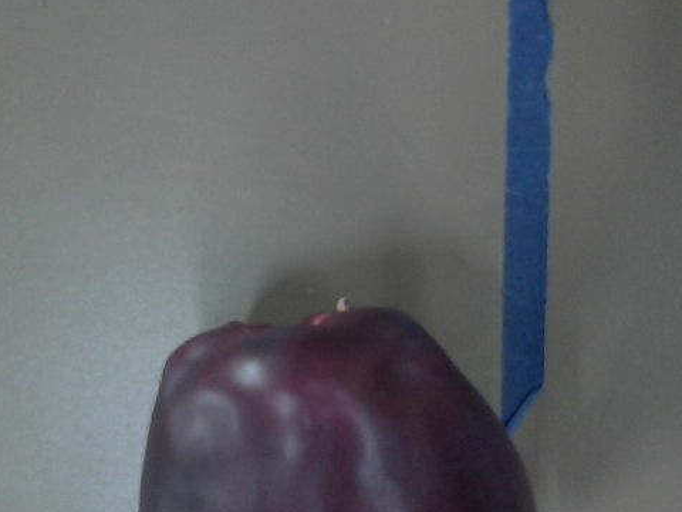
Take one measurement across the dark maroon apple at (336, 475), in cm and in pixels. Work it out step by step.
Actual span ≈ 8.3 cm
Edge pixels: (144, 475), (524, 475)
Span in pixels = 524 - 144 = 380 px
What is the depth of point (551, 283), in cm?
15.5
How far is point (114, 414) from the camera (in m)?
0.174
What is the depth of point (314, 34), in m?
0.152
